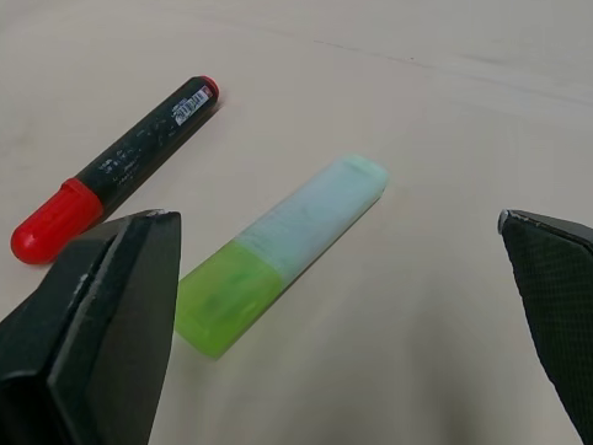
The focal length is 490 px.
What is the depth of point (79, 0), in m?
0.329
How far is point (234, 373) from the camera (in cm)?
14.2
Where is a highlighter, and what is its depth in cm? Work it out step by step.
Position in the image: (281, 253)
Edge pixels: (252, 223), (302, 273)
Size in pixels = √((302 − 252)² + (273 − 223)²) = 71 px
Actual size ≈ 2.6 cm
Distance = focal length × actual size ÷ size in pixels = 490 × 2.6 ÷ 71 = 17.9 cm
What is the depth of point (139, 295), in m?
0.072
